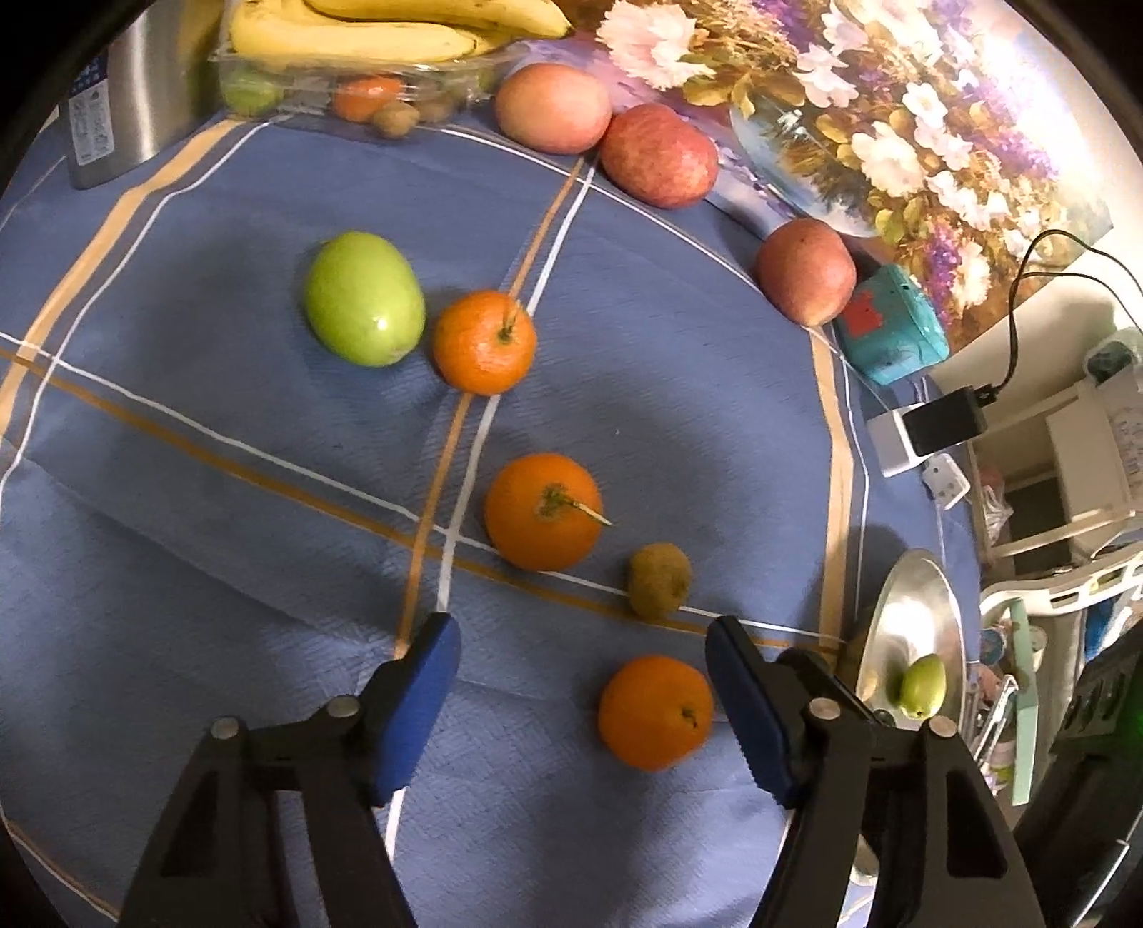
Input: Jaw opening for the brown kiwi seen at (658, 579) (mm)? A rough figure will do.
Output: 23 millimeters
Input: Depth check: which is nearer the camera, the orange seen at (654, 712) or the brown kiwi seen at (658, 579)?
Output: The orange
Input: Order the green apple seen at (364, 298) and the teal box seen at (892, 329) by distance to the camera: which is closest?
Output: The green apple
